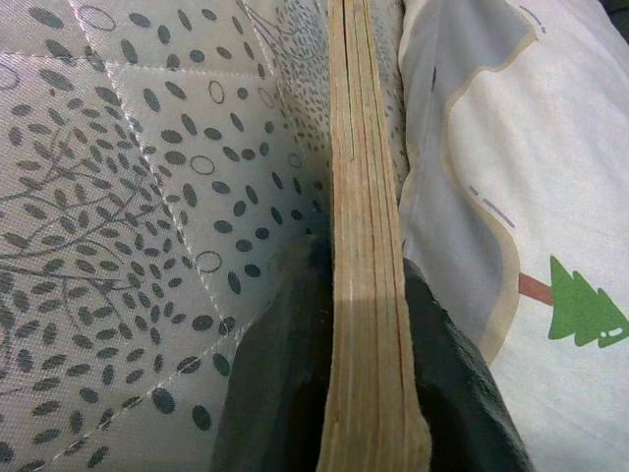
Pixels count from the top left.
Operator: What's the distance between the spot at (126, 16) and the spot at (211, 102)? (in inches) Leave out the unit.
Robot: 1.3
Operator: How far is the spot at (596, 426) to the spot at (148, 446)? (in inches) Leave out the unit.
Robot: 6.9
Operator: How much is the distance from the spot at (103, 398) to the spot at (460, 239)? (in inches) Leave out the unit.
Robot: 8.4
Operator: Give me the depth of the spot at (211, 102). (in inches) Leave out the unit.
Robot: 5.2
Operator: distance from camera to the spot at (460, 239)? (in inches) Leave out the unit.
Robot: 9.7
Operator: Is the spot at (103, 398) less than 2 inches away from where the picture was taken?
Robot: no
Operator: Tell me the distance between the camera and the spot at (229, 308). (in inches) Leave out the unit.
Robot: 4.5
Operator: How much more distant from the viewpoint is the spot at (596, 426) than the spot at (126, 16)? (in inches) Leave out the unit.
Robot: 1.9
